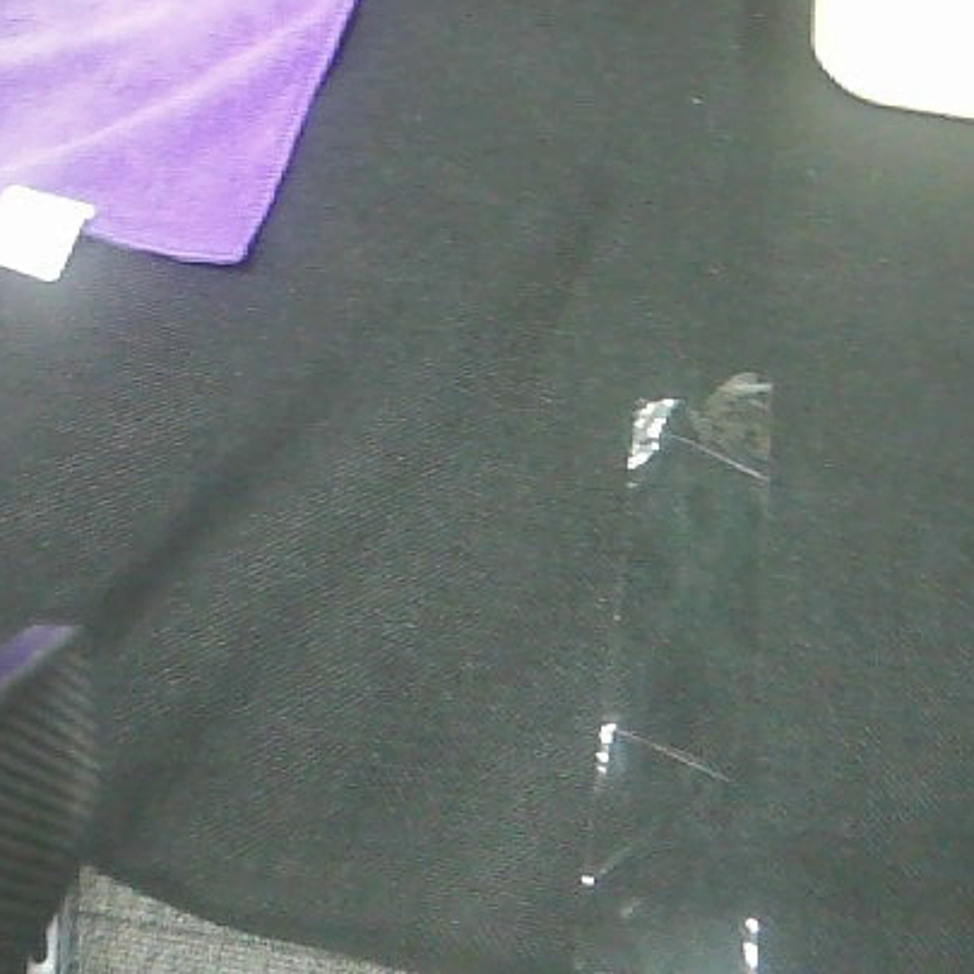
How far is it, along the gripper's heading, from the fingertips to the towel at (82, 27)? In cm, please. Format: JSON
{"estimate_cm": 38}
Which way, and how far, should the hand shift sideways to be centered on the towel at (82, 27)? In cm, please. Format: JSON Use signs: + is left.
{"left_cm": 16}
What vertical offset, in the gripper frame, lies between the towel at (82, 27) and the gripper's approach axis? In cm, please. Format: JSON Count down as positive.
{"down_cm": -4}
